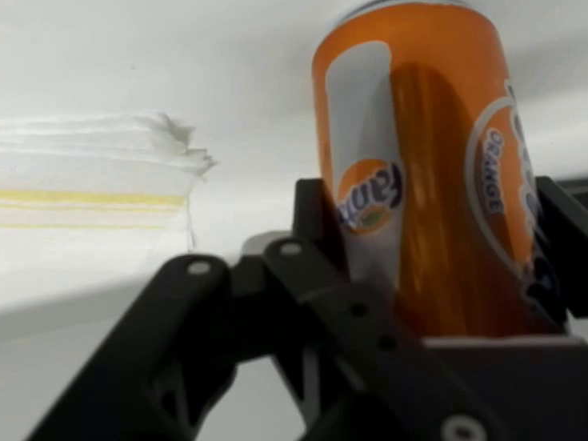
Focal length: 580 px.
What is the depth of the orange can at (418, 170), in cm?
14.5
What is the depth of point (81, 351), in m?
0.440
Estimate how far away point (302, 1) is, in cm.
15.4
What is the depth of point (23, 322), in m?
0.419
